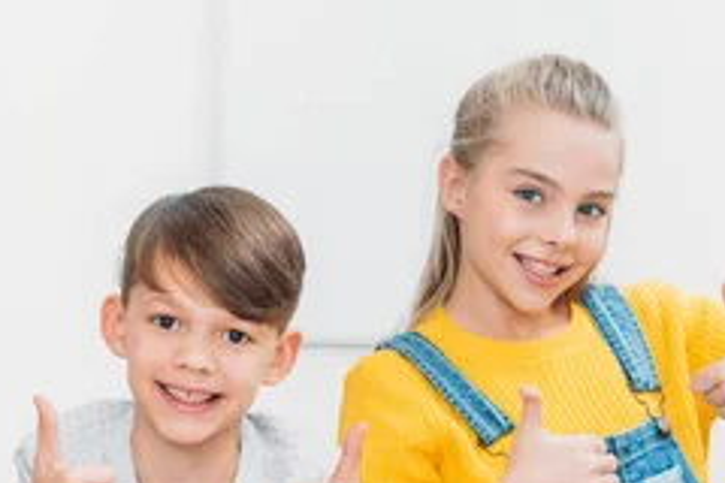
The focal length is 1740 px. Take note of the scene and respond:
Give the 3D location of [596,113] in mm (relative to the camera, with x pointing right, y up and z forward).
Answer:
(286, 156, 2199)

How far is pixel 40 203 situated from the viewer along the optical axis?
2719 millimetres

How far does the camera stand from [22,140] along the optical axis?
2.64m

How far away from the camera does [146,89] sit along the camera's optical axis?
305cm

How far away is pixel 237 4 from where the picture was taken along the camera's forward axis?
3.13 meters

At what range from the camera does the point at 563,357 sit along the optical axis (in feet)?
7.19

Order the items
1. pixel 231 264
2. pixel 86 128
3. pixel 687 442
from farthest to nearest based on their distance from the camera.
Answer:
pixel 86 128 > pixel 687 442 > pixel 231 264

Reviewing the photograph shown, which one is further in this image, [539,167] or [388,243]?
[388,243]

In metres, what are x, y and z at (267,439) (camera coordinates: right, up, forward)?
(-0.11, -0.23, 2.04)

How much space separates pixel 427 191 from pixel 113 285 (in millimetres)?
578

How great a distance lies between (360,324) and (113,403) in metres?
1.09

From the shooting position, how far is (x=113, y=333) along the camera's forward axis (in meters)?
2.02

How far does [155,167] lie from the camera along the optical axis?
120 inches

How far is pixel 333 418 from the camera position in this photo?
311 centimetres

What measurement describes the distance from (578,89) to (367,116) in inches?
37.0

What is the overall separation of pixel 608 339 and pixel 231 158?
110 centimetres

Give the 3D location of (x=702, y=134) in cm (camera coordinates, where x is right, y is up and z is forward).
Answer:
(57, 18, 304)

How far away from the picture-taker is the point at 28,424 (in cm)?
274

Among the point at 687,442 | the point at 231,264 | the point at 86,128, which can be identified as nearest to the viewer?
the point at 231,264

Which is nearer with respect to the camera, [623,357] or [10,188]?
[623,357]

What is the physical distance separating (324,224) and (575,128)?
1011mm

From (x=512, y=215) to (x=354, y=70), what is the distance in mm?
1002

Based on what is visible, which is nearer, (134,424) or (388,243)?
(134,424)
